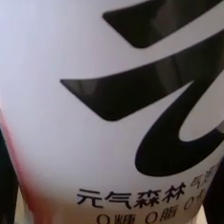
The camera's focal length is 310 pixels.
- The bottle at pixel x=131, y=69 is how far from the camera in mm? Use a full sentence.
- From where the picture was taken, the bottle at pixel x=131, y=69 is about 53 mm away.
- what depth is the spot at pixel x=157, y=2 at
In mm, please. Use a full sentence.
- The picture puts the spot at pixel x=157, y=2 at a depth of 48 mm.
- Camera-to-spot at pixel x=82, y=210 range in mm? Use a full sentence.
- The picture puts the spot at pixel x=82, y=210 at a depth of 74 mm.
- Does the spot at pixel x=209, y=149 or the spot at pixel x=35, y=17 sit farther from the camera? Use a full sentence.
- Of the spot at pixel x=209, y=149 and the spot at pixel x=35, y=17, the more distant from the viewpoint is the spot at pixel x=209, y=149.
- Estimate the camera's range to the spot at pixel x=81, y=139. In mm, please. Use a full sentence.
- The camera is separated from the spot at pixel x=81, y=139 by 61 mm.
